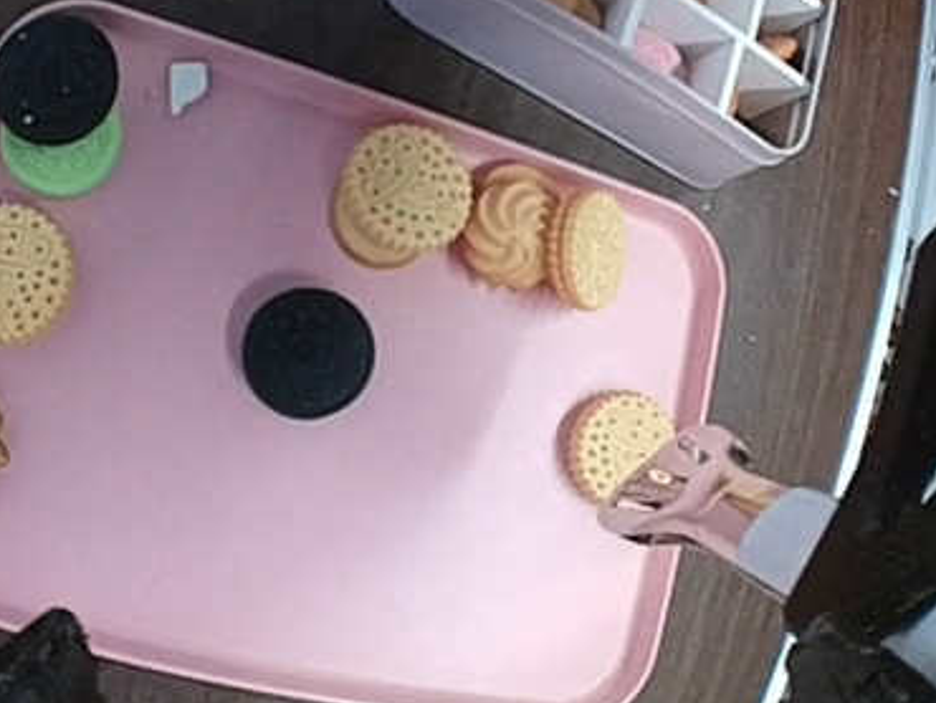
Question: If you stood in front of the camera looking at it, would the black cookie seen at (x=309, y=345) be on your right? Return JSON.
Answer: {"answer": "yes"}

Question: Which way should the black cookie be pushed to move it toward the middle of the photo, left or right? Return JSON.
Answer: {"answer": "right"}

